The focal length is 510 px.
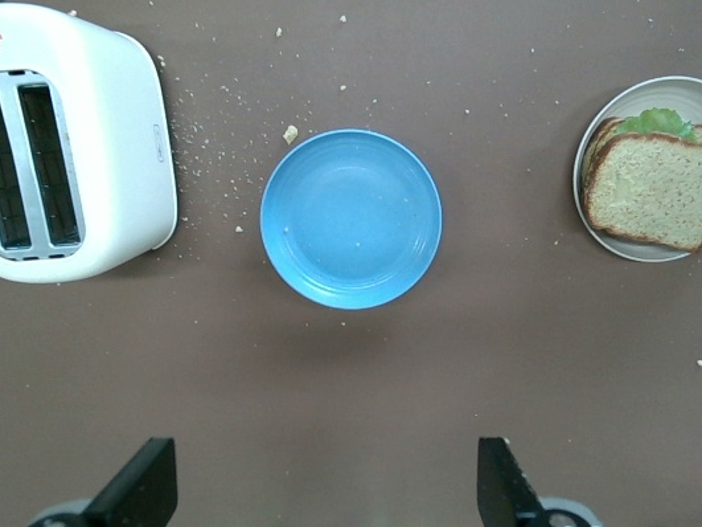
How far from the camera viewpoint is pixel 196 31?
1.755 feet

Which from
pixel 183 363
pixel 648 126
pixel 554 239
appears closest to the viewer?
pixel 648 126

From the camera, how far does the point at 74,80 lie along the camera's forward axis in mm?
398

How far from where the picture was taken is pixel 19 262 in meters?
0.43

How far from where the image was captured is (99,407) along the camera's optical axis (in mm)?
643

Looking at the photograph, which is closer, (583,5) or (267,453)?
(583,5)

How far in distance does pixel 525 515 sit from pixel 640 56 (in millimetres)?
576

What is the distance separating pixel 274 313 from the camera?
61.1cm

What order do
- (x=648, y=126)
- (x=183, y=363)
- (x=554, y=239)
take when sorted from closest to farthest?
(x=648, y=126)
(x=554, y=239)
(x=183, y=363)

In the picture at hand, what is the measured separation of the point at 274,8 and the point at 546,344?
491mm

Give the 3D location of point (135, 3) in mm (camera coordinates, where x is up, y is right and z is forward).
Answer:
(270, -224, 529)

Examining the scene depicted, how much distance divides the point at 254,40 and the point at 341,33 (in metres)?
0.09

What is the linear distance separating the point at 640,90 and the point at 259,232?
1.455 ft

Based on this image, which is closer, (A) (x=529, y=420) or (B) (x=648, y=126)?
(B) (x=648, y=126)

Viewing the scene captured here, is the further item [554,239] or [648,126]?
[554,239]

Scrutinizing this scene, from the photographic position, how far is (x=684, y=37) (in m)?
0.53

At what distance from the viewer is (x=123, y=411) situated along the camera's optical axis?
2.113ft

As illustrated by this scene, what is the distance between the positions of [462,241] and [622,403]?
296 mm

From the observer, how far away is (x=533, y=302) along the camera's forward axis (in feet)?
1.98

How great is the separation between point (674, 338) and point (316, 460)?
46.9 centimetres

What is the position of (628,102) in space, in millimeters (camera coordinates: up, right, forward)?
(173, 300, 540)

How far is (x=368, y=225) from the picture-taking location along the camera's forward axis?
0.58 meters

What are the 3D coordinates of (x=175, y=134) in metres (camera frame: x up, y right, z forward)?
(0.141, -0.192, 0.561)
